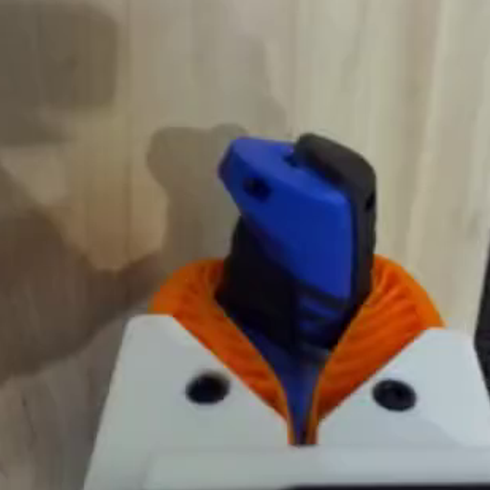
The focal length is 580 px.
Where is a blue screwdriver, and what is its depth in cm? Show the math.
Location: (298, 251)
Edge pixels: (218, 286), (370, 290)
Size in pixels = sqrt((370 - 218)**2 + (290 - 286)**2) = 152 px
True size ~ 4.4 cm
Distance from the camera = focal length * true size / size in pixels = 580 * 4.4 / 152 = 16.8 cm
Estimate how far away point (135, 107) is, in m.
0.179
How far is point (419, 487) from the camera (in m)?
0.098
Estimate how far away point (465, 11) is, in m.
0.285
